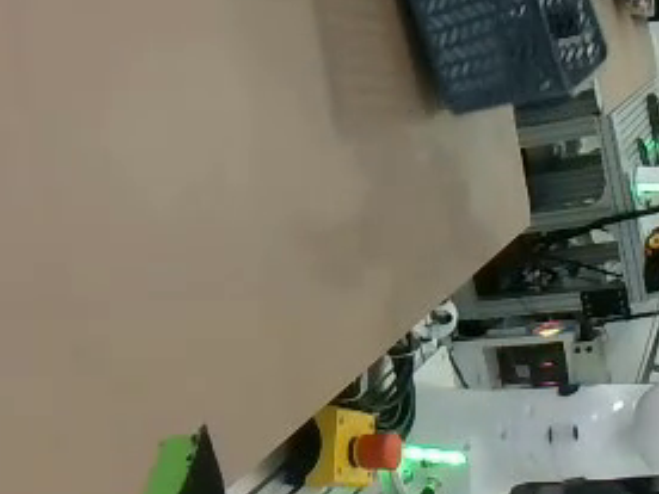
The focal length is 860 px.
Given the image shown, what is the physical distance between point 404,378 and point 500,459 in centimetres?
14.7

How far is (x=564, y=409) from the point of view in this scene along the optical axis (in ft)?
3.082

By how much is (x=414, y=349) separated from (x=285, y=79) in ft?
1.604

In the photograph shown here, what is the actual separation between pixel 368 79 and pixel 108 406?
0.422 m

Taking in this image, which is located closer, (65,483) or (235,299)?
(65,483)

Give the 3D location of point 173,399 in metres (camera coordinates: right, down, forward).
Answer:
(-0.094, 0.091, 0.507)

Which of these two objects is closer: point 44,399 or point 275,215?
point 44,399

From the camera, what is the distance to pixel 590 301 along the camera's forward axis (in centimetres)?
287.6

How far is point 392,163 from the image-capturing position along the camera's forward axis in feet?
2.623

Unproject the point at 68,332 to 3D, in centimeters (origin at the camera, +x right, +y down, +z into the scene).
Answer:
(-13.9, 4.6, 44.2)

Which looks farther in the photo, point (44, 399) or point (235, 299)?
point (235, 299)

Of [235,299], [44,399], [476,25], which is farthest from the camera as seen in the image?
[476,25]

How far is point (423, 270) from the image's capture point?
0.831 m

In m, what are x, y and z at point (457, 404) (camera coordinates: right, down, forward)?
(0.150, 0.189, 1.010)

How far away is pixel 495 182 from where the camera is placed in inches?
41.13

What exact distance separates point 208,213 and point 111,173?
0.293 feet

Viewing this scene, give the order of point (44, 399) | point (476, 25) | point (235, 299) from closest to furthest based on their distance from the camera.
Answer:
point (44, 399), point (235, 299), point (476, 25)

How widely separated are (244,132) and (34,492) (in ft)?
0.956

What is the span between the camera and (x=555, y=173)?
2.966 metres

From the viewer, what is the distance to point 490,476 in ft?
3.166

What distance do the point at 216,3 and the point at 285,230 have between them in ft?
0.560

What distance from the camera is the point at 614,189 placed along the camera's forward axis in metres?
2.442

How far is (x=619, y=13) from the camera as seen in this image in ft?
8.403
